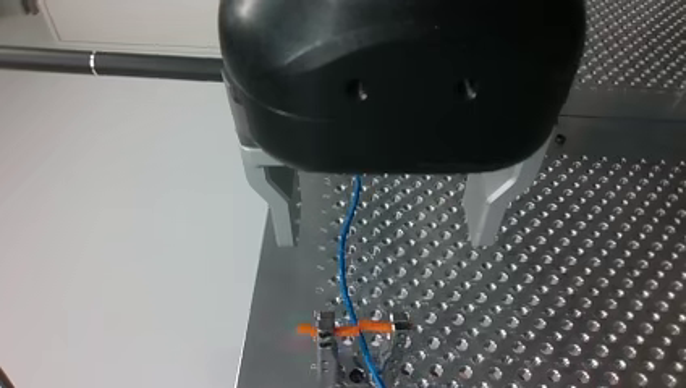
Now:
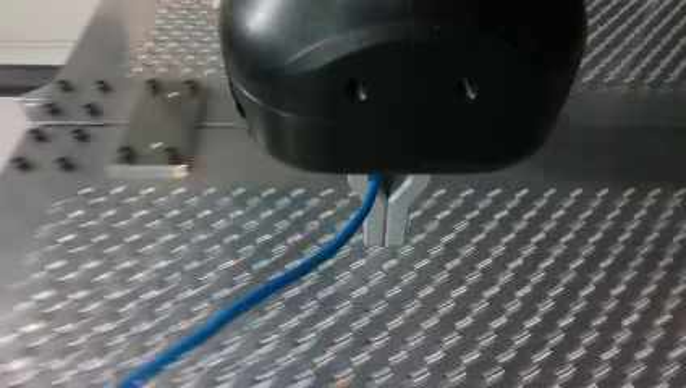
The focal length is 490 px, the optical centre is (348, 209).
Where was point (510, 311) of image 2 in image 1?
[645, 231]
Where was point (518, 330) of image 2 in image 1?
[652, 243]
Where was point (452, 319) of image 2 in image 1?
[606, 233]
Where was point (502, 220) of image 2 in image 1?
[632, 177]
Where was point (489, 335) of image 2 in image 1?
[632, 244]
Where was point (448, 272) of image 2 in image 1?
[599, 206]
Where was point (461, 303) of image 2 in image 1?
[611, 225]
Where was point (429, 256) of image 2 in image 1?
[584, 196]
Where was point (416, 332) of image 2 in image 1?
[584, 239]
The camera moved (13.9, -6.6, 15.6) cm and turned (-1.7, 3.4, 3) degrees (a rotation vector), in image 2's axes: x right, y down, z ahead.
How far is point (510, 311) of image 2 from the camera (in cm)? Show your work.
Same point in image 1: (645, 231)
Lens distortion: small
With the camera's turn undone = (645, 231) rotated by (1.7, -3.4, -3) degrees = (607, 202)
Shift in y = 202 - 311 = -109 px
Pixels from centre = 202 - 209 = -7 px
Depth = (focal length × move down - pixels from centre × move ahead) / shift = (490 × (-6.6) - (-7) × 15.6) / (-109) = (-3234 - (-109.2)) / (-109) = -3124.8 / (-109) = 28.7 cm
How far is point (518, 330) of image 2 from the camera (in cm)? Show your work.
Same point in image 1: (652, 243)
Lens distortion: small
With the camera's turn undone = (652, 243) rotated by (1.7, -3.4, -3) degrees = (614, 213)
Shift in y = 213 - 330 = -117 px
Pixels from centre = 213 - 209 = 4 px
Depth = (focal length × move down - pixels from centre × move ahead) / shift = (490 × (-6.6) - 4 × 15.6) / (-117) = (-3234 - 62.4) / (-117) = -3296.4 / (-117) = 28.2 cm
